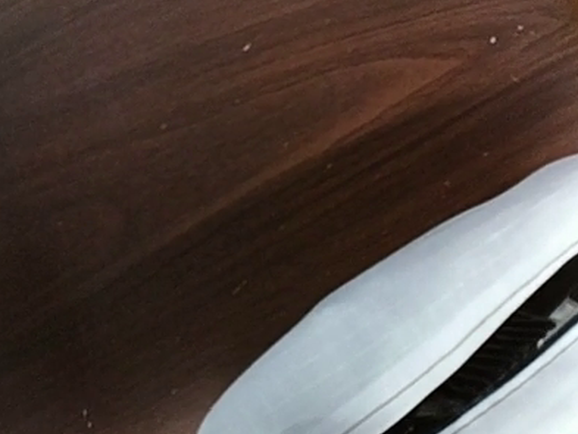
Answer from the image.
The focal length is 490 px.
- Give me the range from the camera to the point at (161, 278).
- Estimated at 21.2 centimetres.
- What's the distance to the point at (222, 377) from the camera position?
- Around 20.6 centimetres.
- Camera distance of the point at (162, 11)?
- Around 23.3 centimetres.
- Estimate how far from the lens the point at (243, 84) is.
- 22.8 centimetres or so.
- Determine the distance from the point at (162, 11) to the point at (161, 278).
- I'd say 13.3 centimetres.
